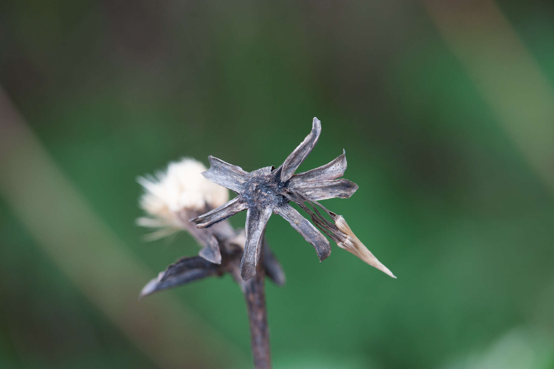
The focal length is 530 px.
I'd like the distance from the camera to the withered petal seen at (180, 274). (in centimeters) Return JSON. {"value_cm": 5.3}
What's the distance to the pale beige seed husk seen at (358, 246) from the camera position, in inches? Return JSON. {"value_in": 1.7}
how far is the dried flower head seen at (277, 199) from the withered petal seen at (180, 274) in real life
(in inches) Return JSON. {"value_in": 0.6}
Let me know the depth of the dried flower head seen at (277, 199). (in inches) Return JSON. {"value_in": 1.8}
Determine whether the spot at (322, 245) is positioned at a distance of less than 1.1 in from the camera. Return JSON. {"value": false}
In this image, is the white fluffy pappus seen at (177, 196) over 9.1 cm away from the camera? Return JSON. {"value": false}
